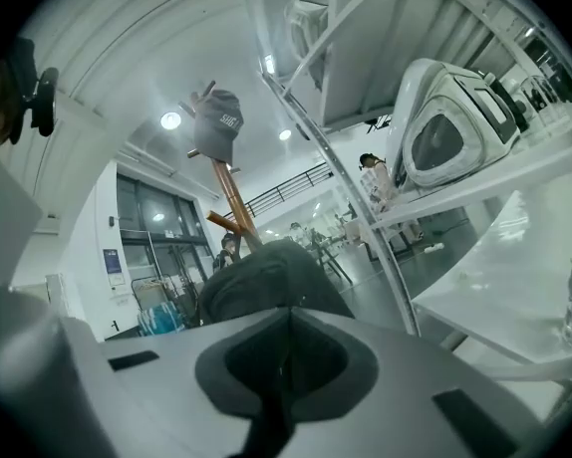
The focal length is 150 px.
Prompt: What distance is there between the grey cap seen at (219, 123) and pixel (373, 239)? Roughly is fine.
Response: about 2 feet

Prompt: For the grey cap seen at (219, 123) and pixel (199, 207), whose distance to the camera is larger?
Response: pixel (199, 207)

Prompt: I want the one farther from the camera, the bag seen at (262, 273) or pixel (373, 239).
Response: pixel (373, 239)

Prompt: Give the depth of pixel (377, 287) relative to the camera. Roughly is fine.
Response: about 4 feet

Prompt: How far is pixel (419, 237) from me, looking through this camera? Roughly is fine.
Response: about 5 feet

Prompt: Find the depth of pixel (401, 216). Roughly is fine.
Response: about 1 foot

